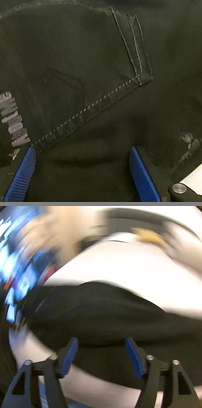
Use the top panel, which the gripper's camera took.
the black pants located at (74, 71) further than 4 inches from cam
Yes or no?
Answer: Yes.
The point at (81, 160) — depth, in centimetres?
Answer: It's about 11.2 centimetres away.
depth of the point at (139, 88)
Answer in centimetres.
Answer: Looks like 12.9 centimetres.
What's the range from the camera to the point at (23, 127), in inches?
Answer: It's 4.5 inches away.
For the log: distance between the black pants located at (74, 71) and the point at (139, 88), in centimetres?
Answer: My estimate is 4.4 centimetres.
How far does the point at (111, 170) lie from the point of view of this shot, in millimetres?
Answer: It's roughly 112 millimetres from the lens.
